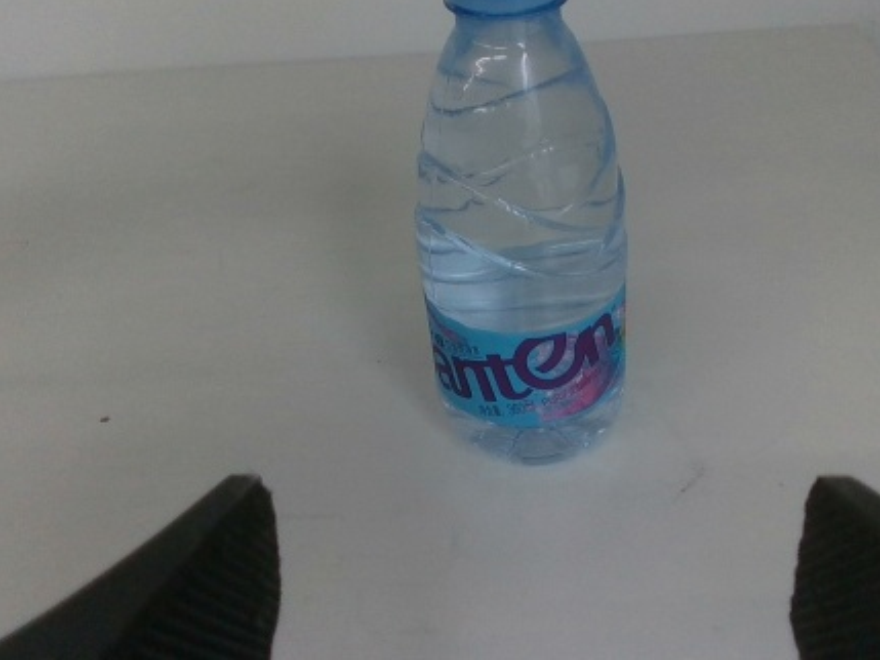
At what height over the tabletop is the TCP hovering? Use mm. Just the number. 144
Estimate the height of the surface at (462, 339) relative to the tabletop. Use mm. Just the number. 59
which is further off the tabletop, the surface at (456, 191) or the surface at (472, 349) surface at (456, 191)
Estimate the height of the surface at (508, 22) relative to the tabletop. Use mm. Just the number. 156
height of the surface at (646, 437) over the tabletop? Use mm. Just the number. 0
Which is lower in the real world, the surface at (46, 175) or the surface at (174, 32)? surface at (46, 175)
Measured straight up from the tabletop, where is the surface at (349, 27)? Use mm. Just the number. 21
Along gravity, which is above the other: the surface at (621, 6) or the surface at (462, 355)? surface at (462, 355)
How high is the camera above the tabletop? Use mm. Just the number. 240
